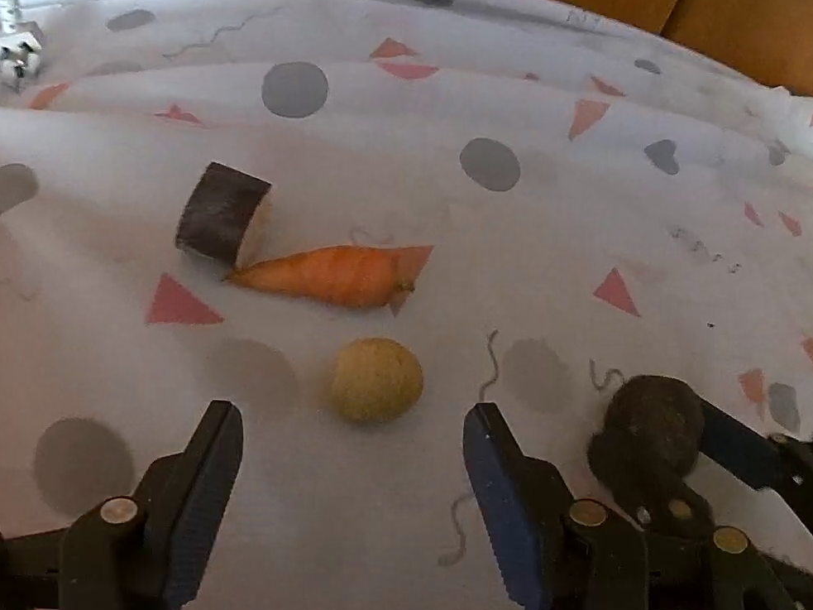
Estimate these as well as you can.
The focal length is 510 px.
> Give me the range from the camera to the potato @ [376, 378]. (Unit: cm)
I'd estimate 14.4 cm.
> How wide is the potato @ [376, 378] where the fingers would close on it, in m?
Maybe 0.027 m.
